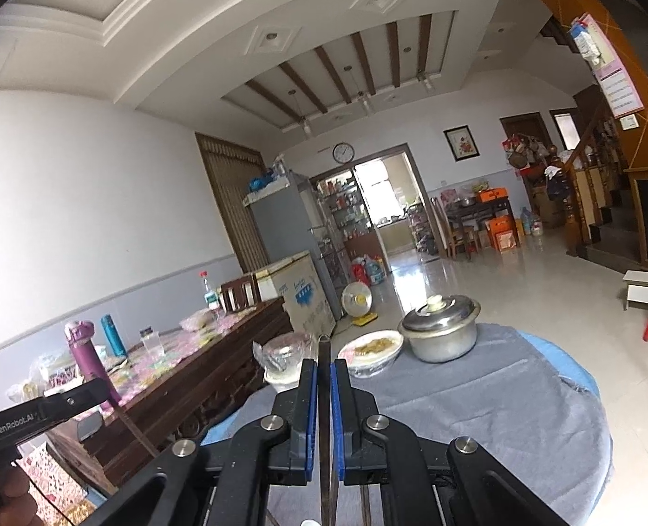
Of pixel <194, 84> and the plastic-wrapped bowl seen at <281, 359>, the lower depth value goes to the plastic-wrapped bowl seen at <281, 359>.
The additional distance from the camera to pixel <458, 164>, beyond the lidded metal pot seen at <441, 331>, is 366 centimetres.
The lidded metal pot seen at <441, 331> and the plastic-wrapped bowl seen at <281, 359> are 39 centimetres apart.
From the lens, pixel <472, 96> is about 388 centimetres away.
The z-distance from the camera to pixel <435, 78> is 344 centimetres.
Between pixel <273, 208> and pixel <530, 276>, the one more in the foreground is pixel <530, 276>.
Pixel <458, 164> and pixel <284, 88> are 304 centimetres apart.
